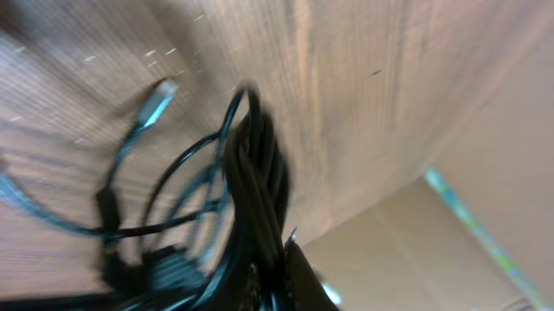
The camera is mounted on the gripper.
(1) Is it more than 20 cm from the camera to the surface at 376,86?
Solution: yes
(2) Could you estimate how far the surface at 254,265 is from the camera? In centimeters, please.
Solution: 7 cm
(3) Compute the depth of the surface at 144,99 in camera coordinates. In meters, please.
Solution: 0.17 m
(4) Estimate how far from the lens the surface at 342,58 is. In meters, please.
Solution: 0.22 m
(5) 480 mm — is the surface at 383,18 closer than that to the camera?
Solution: yes
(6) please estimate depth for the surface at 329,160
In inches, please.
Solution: 16 in
